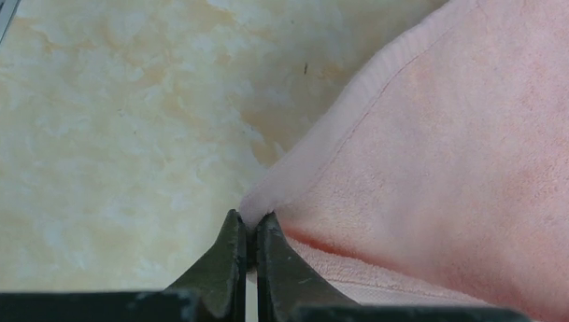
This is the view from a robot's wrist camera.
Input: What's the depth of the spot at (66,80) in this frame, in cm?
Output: Somewhere near 28.3 centimeters.
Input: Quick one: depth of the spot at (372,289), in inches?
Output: About 10.4 inches.
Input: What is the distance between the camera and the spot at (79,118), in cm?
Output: The camera is 28.3 centimeters from the spot at (79,118).
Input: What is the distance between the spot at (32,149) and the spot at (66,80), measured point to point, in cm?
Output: That's roughly 5.7 centimeters.
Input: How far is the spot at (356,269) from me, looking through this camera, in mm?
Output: 263 millimeters, roughly.
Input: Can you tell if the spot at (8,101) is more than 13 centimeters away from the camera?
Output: yep
